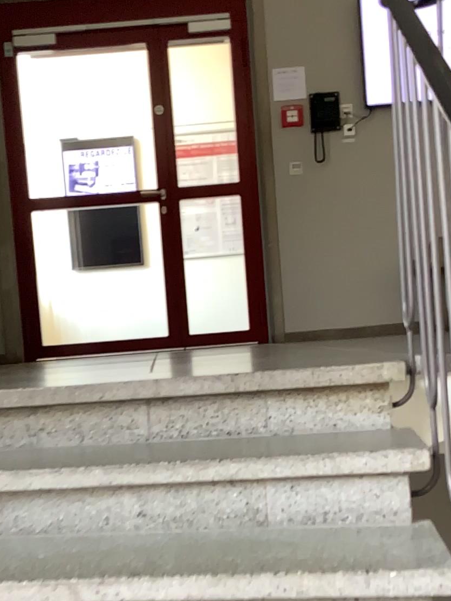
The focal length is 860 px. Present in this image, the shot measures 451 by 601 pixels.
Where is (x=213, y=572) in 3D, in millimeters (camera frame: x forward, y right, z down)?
(1634, -22, 529)

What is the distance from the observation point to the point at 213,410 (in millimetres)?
2196

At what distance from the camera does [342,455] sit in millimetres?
1858

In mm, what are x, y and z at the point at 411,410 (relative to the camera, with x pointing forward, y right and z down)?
(2096, 450, 269)

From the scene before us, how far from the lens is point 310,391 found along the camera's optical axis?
219 centimetres

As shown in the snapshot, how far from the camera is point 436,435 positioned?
168 centimetres

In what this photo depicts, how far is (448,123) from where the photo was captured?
4.72 feet

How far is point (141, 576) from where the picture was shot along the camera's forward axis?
1.65 metres

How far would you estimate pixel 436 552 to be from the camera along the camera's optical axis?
1623 millimetres

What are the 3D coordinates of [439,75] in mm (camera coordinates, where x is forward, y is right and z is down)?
(1548, 368, -385)

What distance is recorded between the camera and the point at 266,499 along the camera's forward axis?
73.7 inches

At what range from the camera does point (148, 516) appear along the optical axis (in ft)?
6.04
